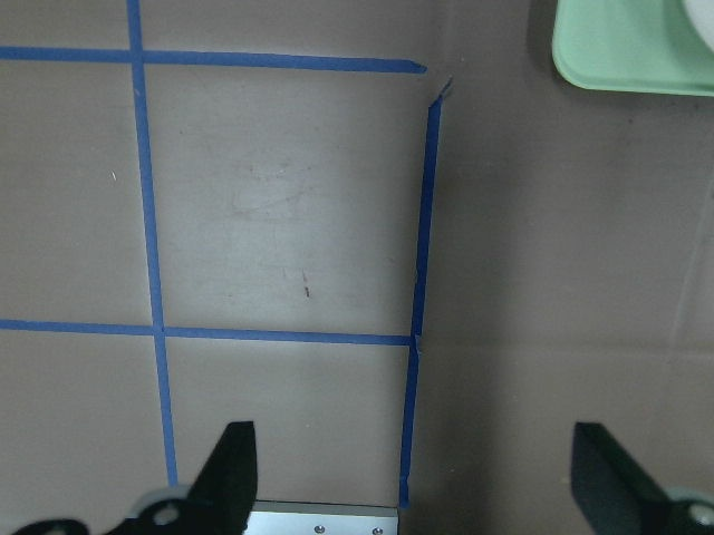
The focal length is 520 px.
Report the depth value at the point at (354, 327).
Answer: ~49.2 cm.
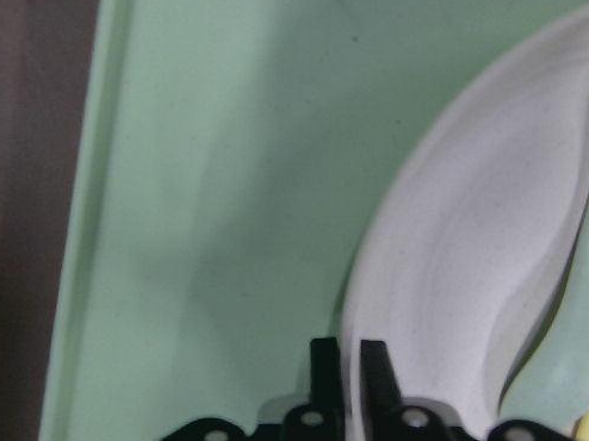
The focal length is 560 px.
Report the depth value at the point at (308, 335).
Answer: ~19.9 cm.
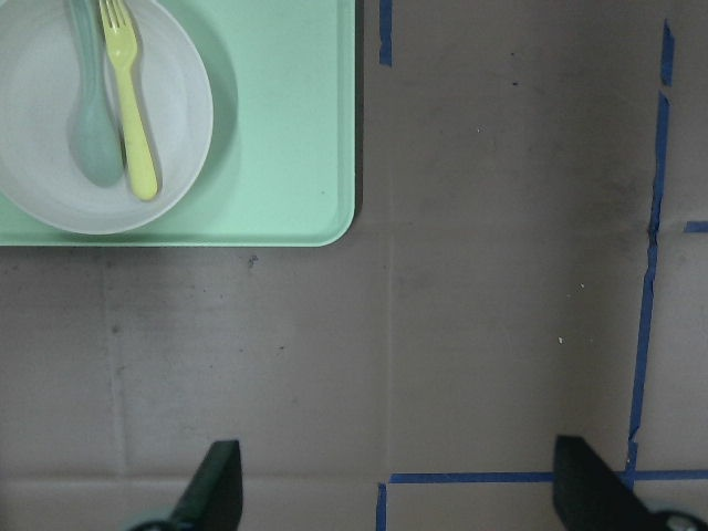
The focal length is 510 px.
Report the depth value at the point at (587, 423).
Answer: ~47.9 cm.
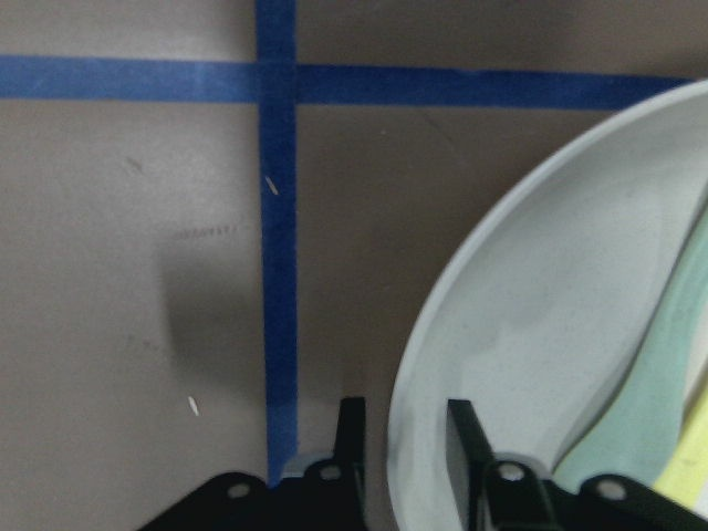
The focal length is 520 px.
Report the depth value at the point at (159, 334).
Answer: ~16.6 cm.
